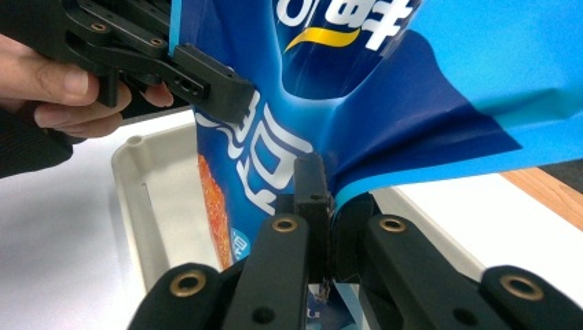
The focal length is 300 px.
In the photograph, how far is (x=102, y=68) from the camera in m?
0.14

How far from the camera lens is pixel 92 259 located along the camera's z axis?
0.24 m

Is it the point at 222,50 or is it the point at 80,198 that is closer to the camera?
the point at 222,50

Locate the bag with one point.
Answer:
(413, 83)

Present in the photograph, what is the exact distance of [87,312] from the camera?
0.686 ft

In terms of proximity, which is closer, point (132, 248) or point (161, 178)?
point (132, 248)

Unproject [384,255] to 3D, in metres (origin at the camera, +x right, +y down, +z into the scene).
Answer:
(0.020, 0.019, 0.064)

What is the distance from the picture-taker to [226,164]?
0.16 meters

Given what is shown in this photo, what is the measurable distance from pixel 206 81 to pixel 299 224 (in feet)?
0.25

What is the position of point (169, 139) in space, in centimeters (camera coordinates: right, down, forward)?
(-12.2, -2.5, 30.1)

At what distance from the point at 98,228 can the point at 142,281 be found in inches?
4.07

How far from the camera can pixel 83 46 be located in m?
0.13

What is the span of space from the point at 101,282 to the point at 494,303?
10.13 inches

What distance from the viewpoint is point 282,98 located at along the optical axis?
0.11 m

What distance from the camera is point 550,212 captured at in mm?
285

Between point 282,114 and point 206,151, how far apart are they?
7.0 centimetres

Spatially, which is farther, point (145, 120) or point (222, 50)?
point (145, 120)

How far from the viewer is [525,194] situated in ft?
0.99
